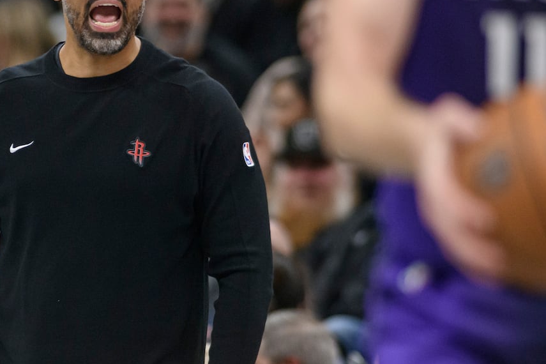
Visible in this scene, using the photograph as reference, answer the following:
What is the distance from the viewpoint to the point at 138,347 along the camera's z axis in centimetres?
704

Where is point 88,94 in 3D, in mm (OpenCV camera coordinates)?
(-463, -219, 7227)

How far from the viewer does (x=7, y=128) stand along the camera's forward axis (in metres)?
7.18

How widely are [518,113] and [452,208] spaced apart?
0.18 metres

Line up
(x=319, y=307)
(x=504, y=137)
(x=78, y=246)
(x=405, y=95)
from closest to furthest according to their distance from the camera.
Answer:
(x=504, y=137)
(x=405, y=95)
(x=78, y=246)
(x=319, y=307)

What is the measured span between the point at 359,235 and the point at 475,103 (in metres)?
9.26

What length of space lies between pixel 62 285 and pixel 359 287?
635cm

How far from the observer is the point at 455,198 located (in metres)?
3.60

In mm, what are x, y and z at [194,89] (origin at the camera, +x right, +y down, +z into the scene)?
(-197, -233, 7234)

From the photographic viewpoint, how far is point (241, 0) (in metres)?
18.1

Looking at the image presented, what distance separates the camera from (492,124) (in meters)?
3.69

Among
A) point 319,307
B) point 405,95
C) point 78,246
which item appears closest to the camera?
point 405,95

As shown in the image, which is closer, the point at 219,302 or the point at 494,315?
the point at 494,315

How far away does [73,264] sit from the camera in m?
7.02

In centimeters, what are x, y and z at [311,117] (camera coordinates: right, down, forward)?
(20, -34, 1495)

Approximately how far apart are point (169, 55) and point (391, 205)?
3.00 meters

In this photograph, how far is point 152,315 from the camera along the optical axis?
7.05 meters

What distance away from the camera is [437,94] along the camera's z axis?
435 cm

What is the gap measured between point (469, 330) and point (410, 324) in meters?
0.20

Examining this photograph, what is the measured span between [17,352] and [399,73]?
9.48 ft

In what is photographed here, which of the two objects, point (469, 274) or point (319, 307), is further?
point (319, 307)

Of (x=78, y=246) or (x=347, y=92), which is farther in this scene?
(x=78, y=246)

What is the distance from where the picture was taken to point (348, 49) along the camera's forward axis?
418 centimetres
